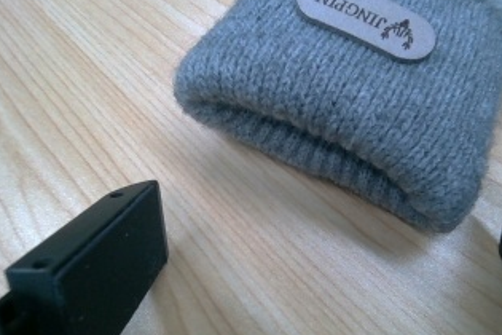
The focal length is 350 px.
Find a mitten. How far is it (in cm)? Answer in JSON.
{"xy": [376, 120], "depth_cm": 8.1}
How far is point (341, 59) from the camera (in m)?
0.085
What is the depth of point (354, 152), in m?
0.088
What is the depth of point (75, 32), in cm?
13.5
